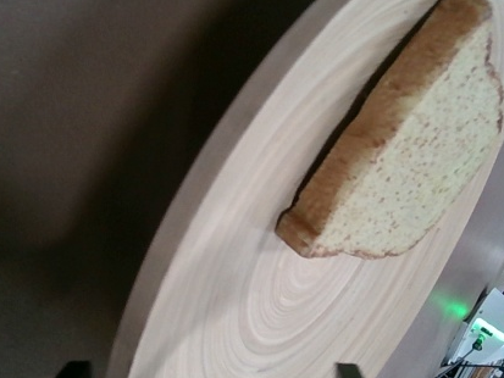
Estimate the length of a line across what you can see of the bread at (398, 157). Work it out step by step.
Real size ≈ 11.0 cm
Opposite edges: (318, 256), (491, 45)
Apparent size = √((491 - 318)² + (256 - 45)²) = 273 px
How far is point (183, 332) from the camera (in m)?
0.155
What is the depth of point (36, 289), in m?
0.142
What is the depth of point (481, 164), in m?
0.281
